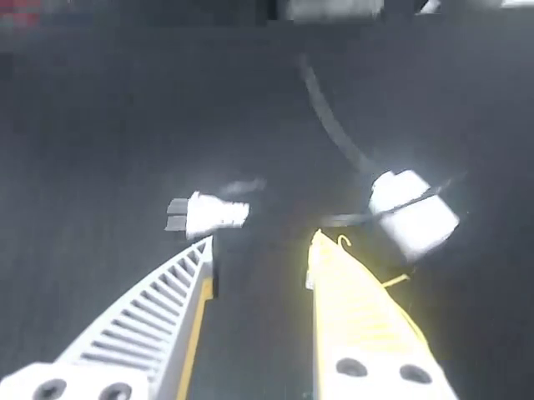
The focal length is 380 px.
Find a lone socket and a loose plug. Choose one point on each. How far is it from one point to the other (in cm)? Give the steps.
Lone socket: at (413, 212), depth: about 27.5 cm
Loose plug: at (209, 213), depth: about 28.6 cm
Difference in the image plane: about 14.9 cm
Depth difference = 28.6 - 27.5 = 1.1 cm
Total distance = sqrt(difference in the image plane^2 + depth difference^2) = sqrt(14.9^2 + 1.1^2) = 14.9 cm
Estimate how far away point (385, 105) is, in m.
0.33
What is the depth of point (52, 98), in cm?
37.3
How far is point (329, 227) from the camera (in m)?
0.27
